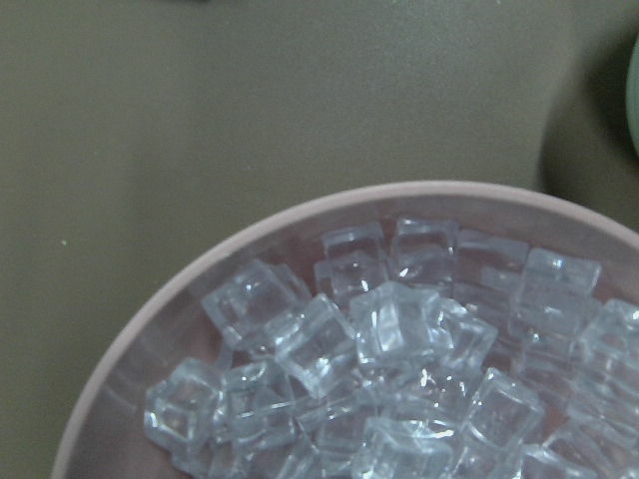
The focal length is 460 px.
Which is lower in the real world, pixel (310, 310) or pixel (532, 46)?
pixel (532, 46)

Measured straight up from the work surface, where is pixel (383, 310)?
around 0.059 m

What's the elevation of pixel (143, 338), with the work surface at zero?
around 0.074 m

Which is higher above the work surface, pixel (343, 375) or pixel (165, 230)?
pixel (343, 375)

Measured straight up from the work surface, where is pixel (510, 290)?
around 0.057 m

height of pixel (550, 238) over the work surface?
around 0.068 m

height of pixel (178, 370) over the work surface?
around 0.058 m

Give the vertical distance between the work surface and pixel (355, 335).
around 0.057 m

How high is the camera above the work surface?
around 0.211 m

